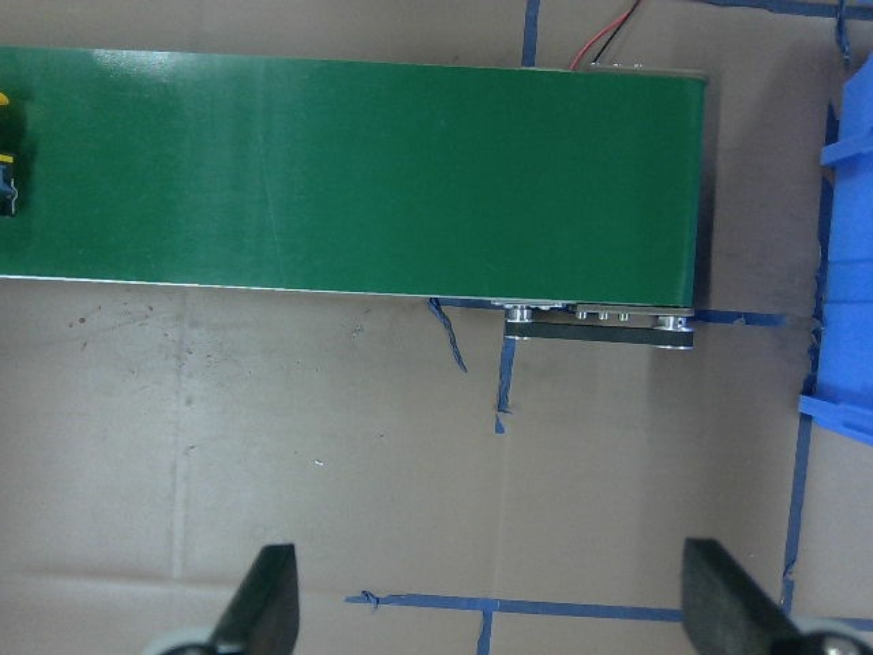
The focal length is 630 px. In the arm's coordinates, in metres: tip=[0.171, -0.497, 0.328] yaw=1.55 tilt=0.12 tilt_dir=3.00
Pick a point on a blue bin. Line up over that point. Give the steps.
Blue bin: pixel (840, 405)
Spot straight below the gripper: (450, 406)
Error right in the picture ≈ 0.273 m
Error up in the picture ≈ 0.000 m
Picture right, in the arm's axes = (cos(yaw), sin(yaw)) = (cos(1.55), sin(1.55)) = (0.021, 1.000)
Picture up, in the arm's axes = (-sin(yaw), cos(yaw)) = (-1.000, 0.021)
Move = error right · picture right + error up · picture up = 0.273 · (0.021, 1.000) + 0.000 · (-1.000, 0.021) = (0.006, 0.273) m
Target = tip + move = (0.171, -0.497) + (0.006, 0.273) = (0.177, -0.224) m
Length of the move = √(0.006² + 0.273²) = 0.273 m
Lined up to begin with (within 0.02 m)? 0.273 ≥ 0.02, so no
